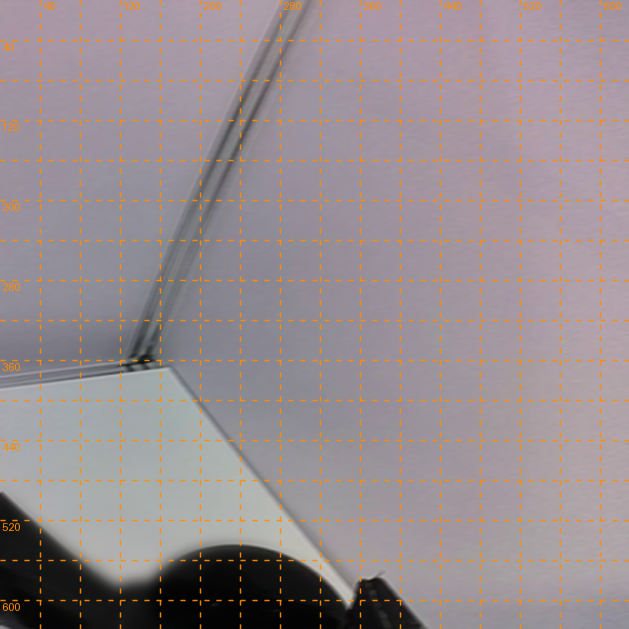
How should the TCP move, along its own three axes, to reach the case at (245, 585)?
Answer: 0.2 centimetres left, then 0.2 centimetres up, then 0.4 centimetres forward
